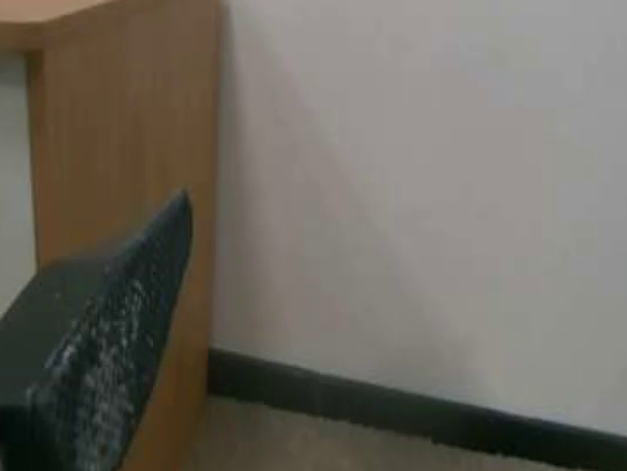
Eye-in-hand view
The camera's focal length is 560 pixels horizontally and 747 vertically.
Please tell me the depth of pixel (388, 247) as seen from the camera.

Looks like 29.3 inches.

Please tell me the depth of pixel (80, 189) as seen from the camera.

Looks like 16.6 inches.

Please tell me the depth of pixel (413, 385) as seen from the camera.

Looks like 31.9 inches.

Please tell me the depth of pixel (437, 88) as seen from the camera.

Looks like 26.2 inches.

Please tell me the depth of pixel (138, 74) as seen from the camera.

Looks like 19.0 inches.

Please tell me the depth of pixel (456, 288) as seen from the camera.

Looks like 29.5 inches.

